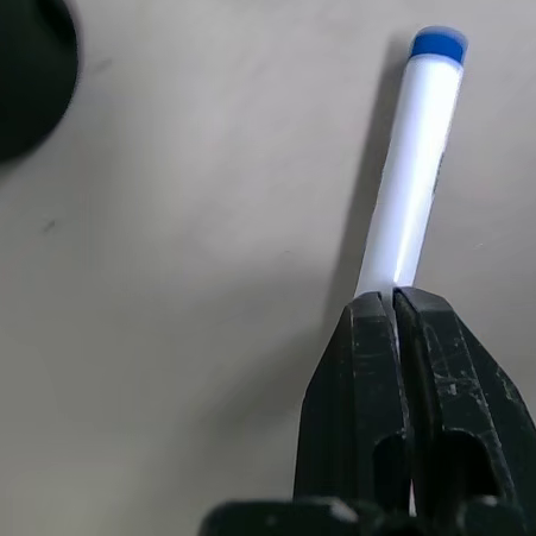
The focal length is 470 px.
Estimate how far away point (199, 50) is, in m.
0.114
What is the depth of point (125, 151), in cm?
11.4
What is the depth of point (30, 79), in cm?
10.3
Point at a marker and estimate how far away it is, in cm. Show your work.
Pixel: (433, 71)
Opposite edges: (386, 158), (437, 170)
Apparent size = √((437 − 386)² + (170 − 158)²) = 52 px
Real size ≈ 1.2 cm
Depth = focal length × real size ÷ apparent size = 470 × 1.2 ÷ 52 = 10.8 cm
